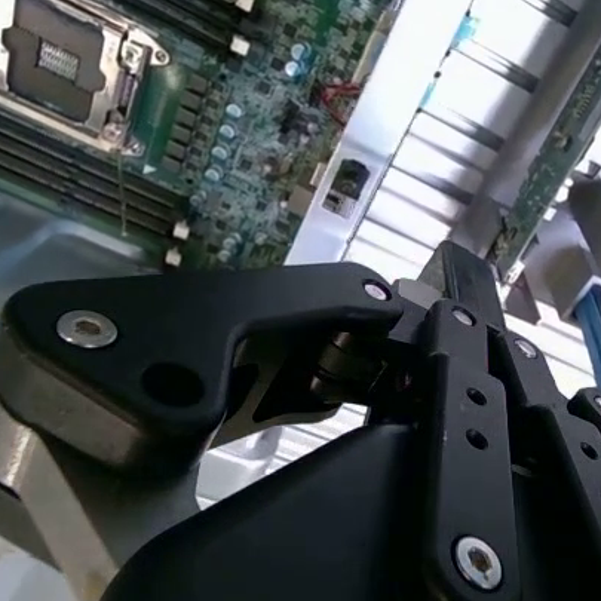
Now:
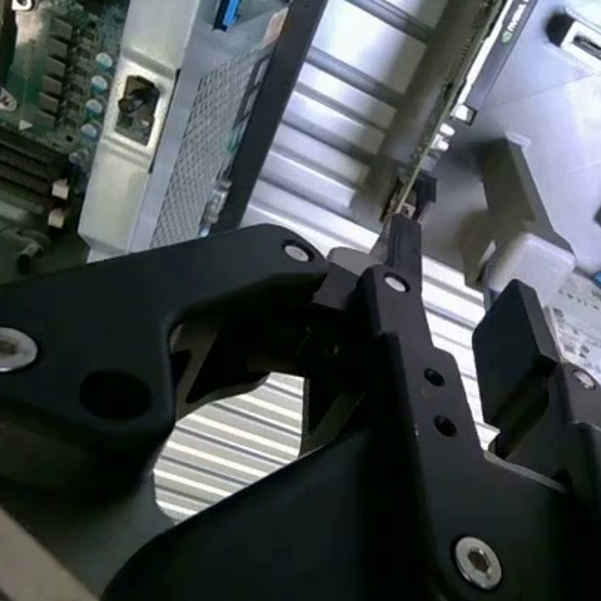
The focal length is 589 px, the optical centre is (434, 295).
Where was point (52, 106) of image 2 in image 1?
[178, 152]
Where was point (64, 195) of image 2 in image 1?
[184, 236]
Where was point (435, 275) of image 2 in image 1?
hidden
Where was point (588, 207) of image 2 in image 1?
out of view
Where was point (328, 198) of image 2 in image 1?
[427, 235]
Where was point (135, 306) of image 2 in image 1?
on the gripper
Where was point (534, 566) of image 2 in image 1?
on the gripper
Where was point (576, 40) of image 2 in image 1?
out of view
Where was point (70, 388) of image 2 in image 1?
on the gripper
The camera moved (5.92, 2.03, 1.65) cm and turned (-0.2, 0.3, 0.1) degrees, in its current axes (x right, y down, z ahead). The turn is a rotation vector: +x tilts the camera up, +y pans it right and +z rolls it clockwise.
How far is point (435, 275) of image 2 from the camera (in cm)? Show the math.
Match in image 1: hidden, so can't triangulate
Estimated depth ≈ 40.1 cm
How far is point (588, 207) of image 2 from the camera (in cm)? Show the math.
Match in image 1: out of view, so can't triangulate
Estimated depth ≈ 36.7 cm
